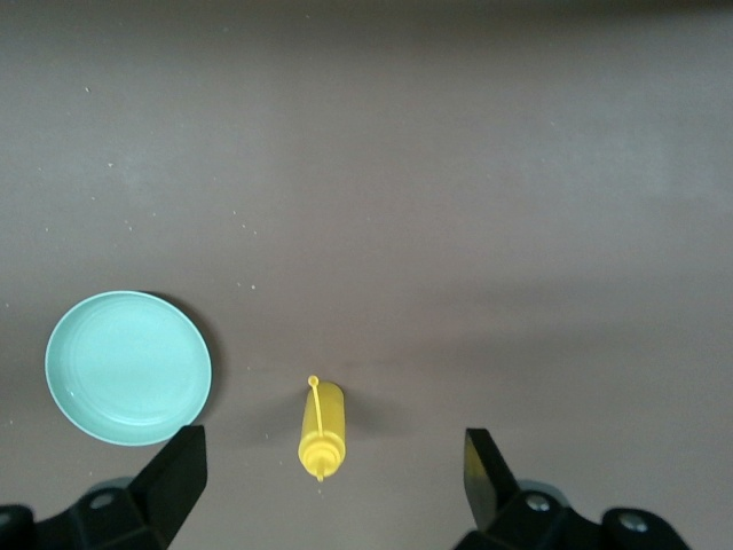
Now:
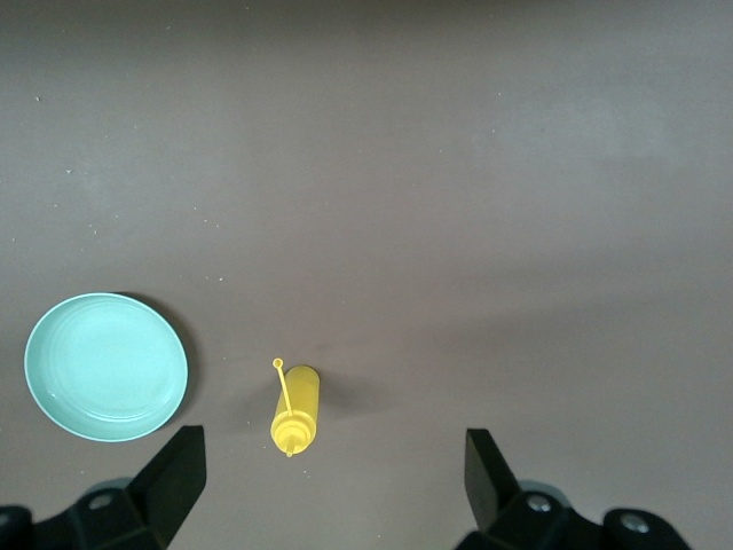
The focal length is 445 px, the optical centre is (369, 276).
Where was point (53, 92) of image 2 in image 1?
[103, 84]
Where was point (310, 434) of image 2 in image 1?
[340, 457]
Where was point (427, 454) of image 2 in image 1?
[447, 483]
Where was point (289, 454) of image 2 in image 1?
[319, 477]
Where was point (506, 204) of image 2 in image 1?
[549, 234]
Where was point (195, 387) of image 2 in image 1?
[216, 396]
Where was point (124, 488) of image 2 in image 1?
on the gripper
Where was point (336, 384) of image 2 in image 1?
[359, 403]
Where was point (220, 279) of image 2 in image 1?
[253, 286]
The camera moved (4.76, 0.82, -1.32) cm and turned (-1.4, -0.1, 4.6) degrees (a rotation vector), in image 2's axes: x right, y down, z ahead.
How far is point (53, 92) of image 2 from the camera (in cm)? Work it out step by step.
Same point in image 1: (103, 84)
Lens distortion: small
Corrected for the turn = (103, 84) rotated by (1.4, 0.1, -4.6) degrees = (86, 93)
Shift in x = 86 - 53 = 33 px
Pixels from centre = 86 - 369 = -283 px
Depth = (focal length · move right - pixels from centre · move ahead) / shift = (445 · 4.76 - (-283) · (-1.32)) / 33 = (2118.2 - 373.56) / 33 = 1744.64 / 33 = 52.9 cm
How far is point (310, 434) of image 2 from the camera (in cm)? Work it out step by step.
Same point in image 1: (340, 457)
Lens distortion: small
Corrected for the turn = (340, 457) rotated by (1.4, 0.1, -4.6) degrees = (355, 446)
Shift in x = 355 - 310 = 45 px
Pixels from centre = 355 - 369 = -14 px
Depth = (focal length · move right - pixels from centre · move ahead) / shift = (445 · 4.76 - (-14) · (-1.32)) / 45 = (2118.2 - 18.48) / 45 = 2099.72 / 45 = 46.7 cm
